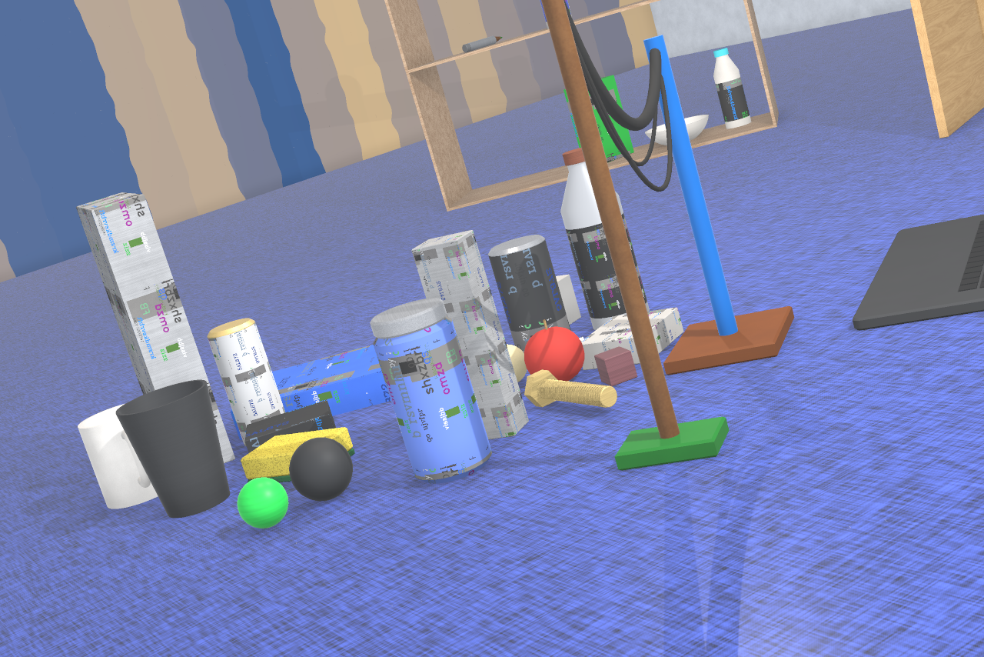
is the camera less than 2.1 m away from the block @ (616, 366)
yes

Using depth, how far is the ball @ (320, 468) from the spot at pixel (644, 307) (m)?
0.33 m

What distance is the jar @ (430, 391) from the camera at (m)?
1.15 m

